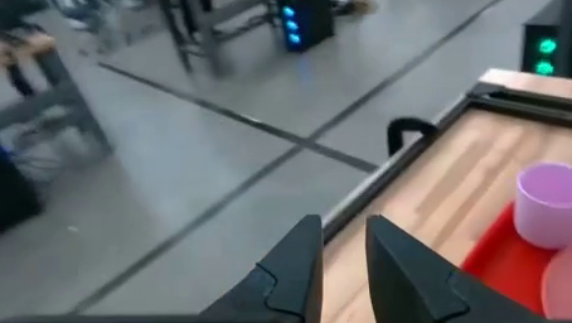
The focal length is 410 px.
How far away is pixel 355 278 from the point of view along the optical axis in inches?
22.32

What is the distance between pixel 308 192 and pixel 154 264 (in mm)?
810

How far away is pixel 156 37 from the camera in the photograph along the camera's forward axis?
4906 millimetres

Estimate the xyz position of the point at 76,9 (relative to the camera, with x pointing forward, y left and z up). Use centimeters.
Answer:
(442.8, 220.2, 159.8)

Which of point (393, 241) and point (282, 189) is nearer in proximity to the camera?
point (393, 241)

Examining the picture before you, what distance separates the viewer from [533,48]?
1969 mm

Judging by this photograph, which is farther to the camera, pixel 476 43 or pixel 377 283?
pixel 476 43

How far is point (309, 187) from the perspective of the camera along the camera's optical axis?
83.43 inches

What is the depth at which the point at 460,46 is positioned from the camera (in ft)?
10.160

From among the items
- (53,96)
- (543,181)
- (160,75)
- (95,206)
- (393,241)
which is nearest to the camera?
(393,241)

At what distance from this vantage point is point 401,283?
0.073 metres

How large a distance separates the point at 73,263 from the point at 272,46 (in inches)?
102.57

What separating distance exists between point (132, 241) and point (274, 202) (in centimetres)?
74.0

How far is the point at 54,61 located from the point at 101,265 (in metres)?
1.518

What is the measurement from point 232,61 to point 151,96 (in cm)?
78.8

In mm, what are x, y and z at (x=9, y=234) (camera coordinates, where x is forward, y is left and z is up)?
(2415, 1581, -417)

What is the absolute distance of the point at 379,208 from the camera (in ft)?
2.186

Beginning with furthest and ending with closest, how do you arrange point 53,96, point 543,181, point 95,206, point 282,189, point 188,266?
point 53,96
point 95,206
point 282,189
point 188,266
point 543,181

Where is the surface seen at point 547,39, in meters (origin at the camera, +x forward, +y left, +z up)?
(1.900, -1.273, 0.592)

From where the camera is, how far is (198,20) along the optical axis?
10.520 feet

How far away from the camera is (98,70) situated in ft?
14.267

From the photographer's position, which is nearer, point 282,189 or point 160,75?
point 282,189

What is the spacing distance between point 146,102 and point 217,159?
1.269m
